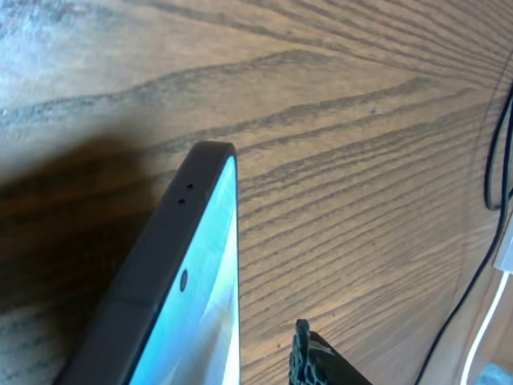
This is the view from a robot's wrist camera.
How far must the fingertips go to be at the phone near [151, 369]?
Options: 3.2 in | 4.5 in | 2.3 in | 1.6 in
1.6 in

